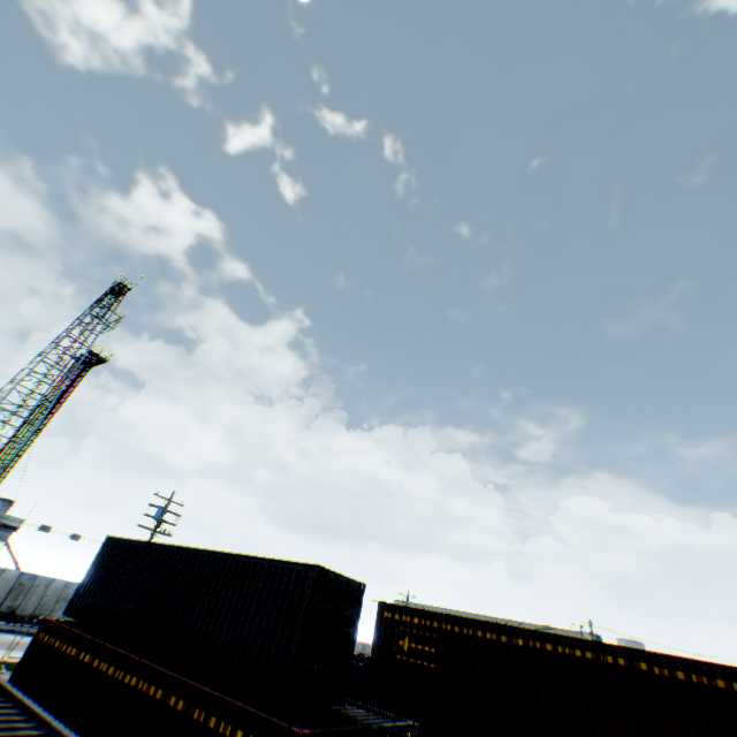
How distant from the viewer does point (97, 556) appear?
52.3 feet

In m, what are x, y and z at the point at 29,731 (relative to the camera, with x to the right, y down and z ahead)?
(-4.36, 4.67, 4.73)

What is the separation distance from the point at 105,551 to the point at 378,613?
40.0 ft

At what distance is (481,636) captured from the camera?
45.7 feet

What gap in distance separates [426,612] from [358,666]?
1443 cm

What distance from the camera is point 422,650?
1466 cm

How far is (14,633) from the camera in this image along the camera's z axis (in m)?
26.6

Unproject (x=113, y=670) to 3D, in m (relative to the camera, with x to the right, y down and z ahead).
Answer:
(-7.12, 8.44, 10.29)

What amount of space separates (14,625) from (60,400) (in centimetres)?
2194

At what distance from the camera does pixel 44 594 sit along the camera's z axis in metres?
30.9

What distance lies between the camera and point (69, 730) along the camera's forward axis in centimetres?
473

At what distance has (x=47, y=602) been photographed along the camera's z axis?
102ft

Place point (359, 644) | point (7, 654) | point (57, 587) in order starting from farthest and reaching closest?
point (359, 644), point (57, 587), point (7, 654)

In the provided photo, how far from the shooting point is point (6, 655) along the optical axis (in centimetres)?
2000

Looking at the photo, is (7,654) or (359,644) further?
(359,644)

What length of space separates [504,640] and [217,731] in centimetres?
1023

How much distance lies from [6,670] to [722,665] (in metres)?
28.5

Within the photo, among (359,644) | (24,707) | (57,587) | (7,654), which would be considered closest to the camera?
(24,707)

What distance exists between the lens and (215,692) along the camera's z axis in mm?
8367

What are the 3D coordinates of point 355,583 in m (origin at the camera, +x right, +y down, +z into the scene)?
(-0.42, 6.76, 11.60)

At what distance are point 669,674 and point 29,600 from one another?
139ft

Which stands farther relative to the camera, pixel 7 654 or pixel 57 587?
pixel 57 587

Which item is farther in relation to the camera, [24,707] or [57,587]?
[57,587]
